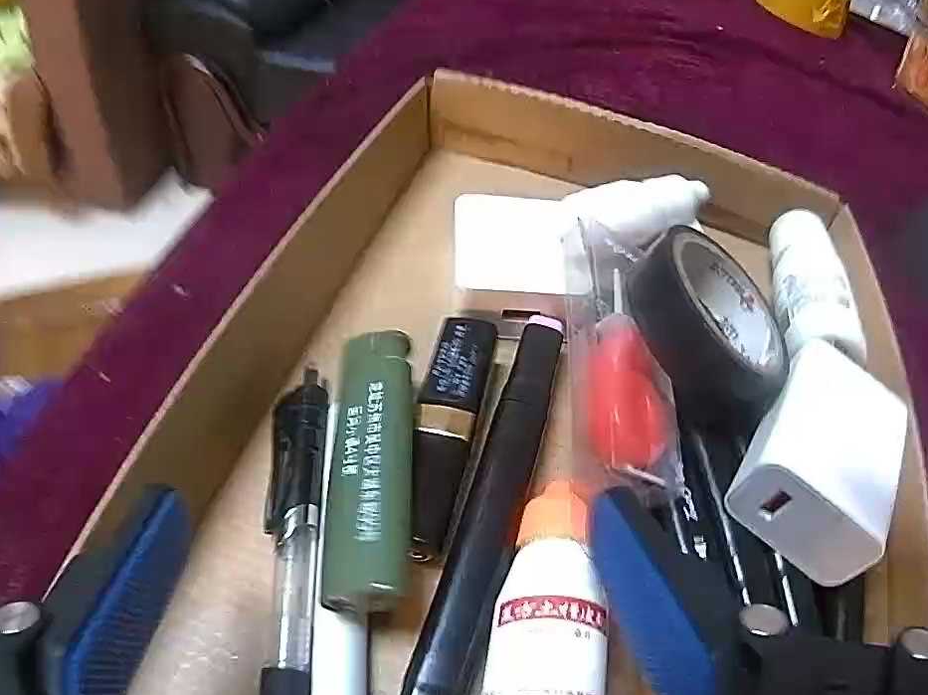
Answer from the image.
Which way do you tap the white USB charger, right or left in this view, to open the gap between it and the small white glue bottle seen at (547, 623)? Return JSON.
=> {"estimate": "right"}
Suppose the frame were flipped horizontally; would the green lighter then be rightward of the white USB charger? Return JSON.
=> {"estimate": "yes"}
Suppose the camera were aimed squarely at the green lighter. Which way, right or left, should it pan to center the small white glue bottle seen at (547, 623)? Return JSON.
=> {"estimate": "right"}
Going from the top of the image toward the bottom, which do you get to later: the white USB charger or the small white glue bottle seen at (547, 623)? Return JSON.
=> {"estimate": "the small white glue bottle"}
